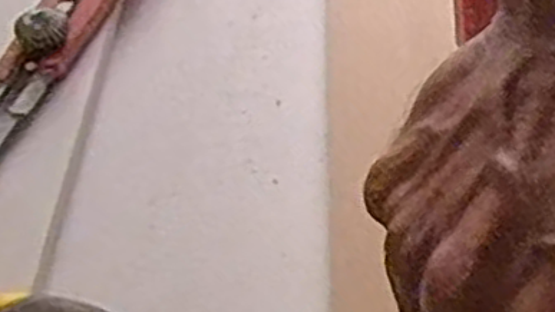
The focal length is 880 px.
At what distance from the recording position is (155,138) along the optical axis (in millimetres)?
379

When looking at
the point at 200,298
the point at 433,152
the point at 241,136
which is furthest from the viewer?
the point at 241,136

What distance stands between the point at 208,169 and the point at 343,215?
0.064 metres

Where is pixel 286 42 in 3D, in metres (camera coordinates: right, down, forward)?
(0.004, -0.052, 0.405)

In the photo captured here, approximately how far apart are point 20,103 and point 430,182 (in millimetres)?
222

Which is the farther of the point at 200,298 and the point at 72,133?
the point at 72,133

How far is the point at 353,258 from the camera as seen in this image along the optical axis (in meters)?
0.310

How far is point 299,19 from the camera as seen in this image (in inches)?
16.32

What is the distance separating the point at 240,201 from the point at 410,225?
0.469 ft

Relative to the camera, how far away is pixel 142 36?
1.381ft

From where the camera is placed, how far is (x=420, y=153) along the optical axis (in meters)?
0.224

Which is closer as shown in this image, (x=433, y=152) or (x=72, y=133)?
(x=433, y=152)

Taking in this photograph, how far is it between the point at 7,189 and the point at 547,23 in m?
0.234

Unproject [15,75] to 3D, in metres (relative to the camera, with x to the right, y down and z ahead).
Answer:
(-0.109, -0.034, 0.392)

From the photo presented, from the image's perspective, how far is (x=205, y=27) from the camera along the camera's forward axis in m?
0.421

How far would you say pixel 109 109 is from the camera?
1.277 ft

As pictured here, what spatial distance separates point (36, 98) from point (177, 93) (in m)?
0.057

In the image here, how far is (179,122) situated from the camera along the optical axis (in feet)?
1.257

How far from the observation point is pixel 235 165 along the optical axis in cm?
36.2

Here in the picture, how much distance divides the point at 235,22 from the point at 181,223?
116 mm

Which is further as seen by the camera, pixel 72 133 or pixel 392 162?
pixel 72 133

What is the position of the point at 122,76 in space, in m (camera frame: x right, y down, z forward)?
(-0.067, -0.035, 0.401)

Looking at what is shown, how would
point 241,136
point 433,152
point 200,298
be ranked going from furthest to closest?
1. point 241,136
2. point 200,298
3. point 433,152
